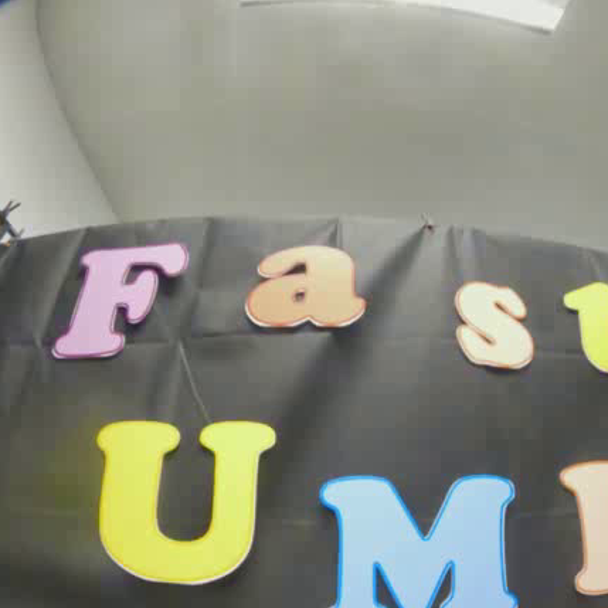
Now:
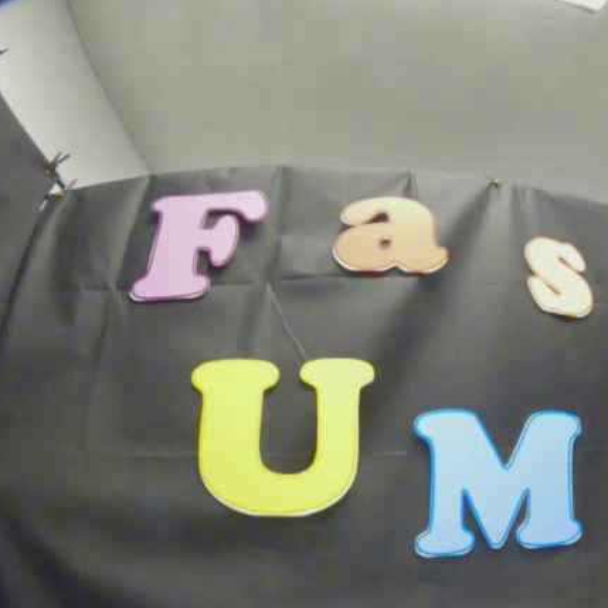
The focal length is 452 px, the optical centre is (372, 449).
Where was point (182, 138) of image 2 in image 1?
[144, 185]
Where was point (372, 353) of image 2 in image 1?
[278, 415]
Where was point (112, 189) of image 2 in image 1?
[52, 240]
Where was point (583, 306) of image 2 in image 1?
[521, 356]
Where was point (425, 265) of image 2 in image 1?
[340, 319]
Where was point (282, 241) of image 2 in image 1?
[199, 296]
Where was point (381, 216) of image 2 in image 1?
[300, 267]
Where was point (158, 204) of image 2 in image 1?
[86, 258]
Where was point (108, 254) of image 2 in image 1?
[38, 308]
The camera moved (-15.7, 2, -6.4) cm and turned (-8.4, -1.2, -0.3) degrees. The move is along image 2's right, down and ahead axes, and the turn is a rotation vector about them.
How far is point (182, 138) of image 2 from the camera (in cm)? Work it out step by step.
Same point in image 1: (144, 185)
Lens distortion: too large to triangulate
Estimated depth ≈ 172.3 cm
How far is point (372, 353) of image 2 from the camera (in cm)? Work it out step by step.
Same point in image 1: (278, 415)
Lens distortion: too large to triangulate
Estimated depth ≈ 88.5 cm
